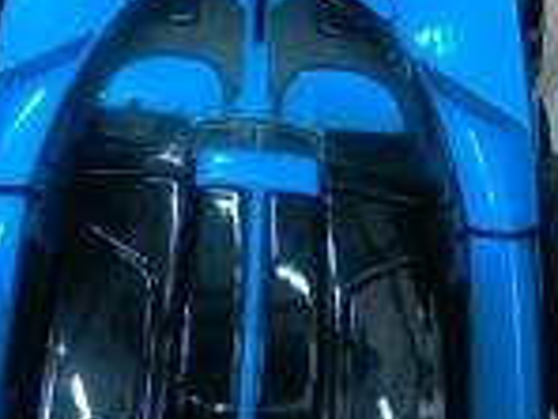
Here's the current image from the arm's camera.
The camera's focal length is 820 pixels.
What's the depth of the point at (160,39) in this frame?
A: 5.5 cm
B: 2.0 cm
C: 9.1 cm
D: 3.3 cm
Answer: C
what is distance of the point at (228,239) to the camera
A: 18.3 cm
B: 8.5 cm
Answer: B
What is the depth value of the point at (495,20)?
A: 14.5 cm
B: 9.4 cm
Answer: B
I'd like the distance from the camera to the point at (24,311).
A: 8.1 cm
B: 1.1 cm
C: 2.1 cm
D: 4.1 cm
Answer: A
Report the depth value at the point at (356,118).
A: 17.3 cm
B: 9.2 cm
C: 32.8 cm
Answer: B
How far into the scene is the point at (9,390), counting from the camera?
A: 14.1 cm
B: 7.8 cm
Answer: B
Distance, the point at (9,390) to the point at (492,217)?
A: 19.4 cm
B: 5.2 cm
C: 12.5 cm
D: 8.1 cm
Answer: B
